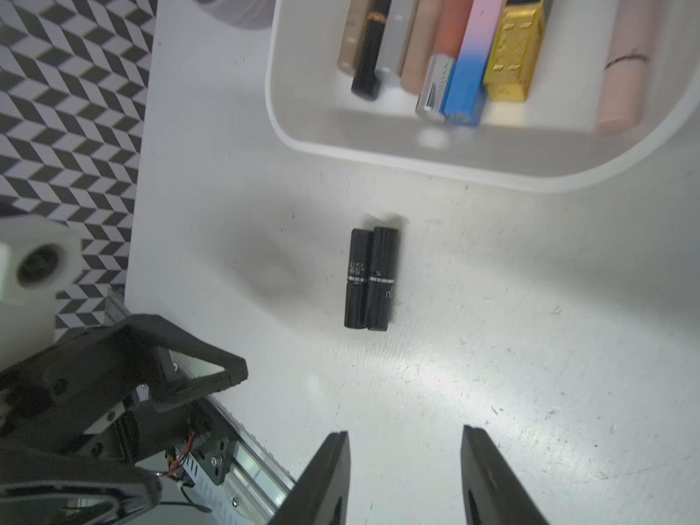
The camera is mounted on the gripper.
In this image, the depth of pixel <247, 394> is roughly 34 cm.
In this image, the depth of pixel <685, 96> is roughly 10 cm.
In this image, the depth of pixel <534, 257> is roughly 17 cm.
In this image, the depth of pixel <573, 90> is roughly 16 cm.
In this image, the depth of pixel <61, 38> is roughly 46 cm.
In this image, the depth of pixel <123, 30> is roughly 49 cm.
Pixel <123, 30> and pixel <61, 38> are 8 cm apart.
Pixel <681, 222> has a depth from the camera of 13 cm.
